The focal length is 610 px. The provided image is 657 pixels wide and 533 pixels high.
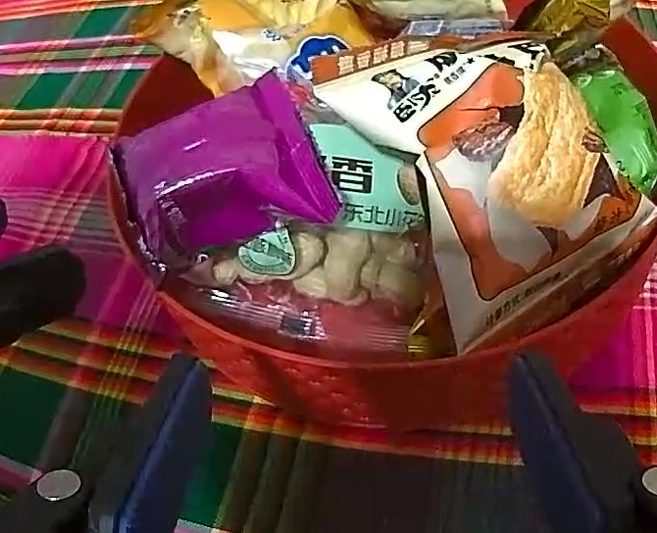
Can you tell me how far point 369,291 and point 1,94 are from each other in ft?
1.02

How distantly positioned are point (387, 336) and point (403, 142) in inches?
2.72

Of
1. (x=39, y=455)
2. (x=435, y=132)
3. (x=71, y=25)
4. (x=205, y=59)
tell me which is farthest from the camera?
(x=71, y=25)

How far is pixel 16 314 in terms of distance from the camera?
12.7 centimetres

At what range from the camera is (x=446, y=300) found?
0.535 ft

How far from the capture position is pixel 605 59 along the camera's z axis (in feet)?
0.70

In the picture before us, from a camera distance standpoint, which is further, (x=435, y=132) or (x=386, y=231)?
(x=386, y=231)

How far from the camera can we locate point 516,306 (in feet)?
0.52

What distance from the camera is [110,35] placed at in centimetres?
37.2

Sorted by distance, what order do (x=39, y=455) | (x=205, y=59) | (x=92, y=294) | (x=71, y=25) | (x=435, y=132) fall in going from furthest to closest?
1. (x=71, y=25)
2. (x=92, y=294)
3. (x=205, y=59)
4. (x=39, y=455)
5. (x=435, y=132)

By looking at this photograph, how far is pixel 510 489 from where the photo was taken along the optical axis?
0.572 feet

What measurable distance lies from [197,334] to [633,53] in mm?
194

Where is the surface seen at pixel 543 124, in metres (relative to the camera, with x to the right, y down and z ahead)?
(0.058, -0.037, 0.151)

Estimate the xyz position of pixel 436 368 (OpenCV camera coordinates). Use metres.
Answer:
(0.027, 0.026, 0.147)

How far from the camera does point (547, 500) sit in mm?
90

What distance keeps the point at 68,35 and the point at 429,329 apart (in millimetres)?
353

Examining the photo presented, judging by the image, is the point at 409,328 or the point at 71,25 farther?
the point at 71,25

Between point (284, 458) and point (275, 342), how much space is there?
0.129 feet

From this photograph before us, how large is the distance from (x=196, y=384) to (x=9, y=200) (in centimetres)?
24.9

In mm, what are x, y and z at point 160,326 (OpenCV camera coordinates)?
(-66, 25, 232)

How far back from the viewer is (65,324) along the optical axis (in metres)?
0.24

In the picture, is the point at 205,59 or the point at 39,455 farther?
the point at 205,59

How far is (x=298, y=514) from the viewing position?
182 millimetres
